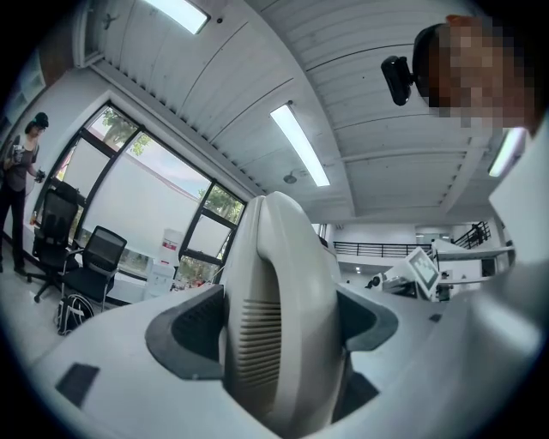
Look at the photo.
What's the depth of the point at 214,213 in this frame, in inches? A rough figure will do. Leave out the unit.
99
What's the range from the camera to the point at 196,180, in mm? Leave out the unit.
2241
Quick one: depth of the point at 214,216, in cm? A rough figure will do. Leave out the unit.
249
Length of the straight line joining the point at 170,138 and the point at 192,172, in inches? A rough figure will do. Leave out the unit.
30
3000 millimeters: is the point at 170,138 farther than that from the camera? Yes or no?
No
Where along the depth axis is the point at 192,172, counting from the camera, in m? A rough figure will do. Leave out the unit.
2.17
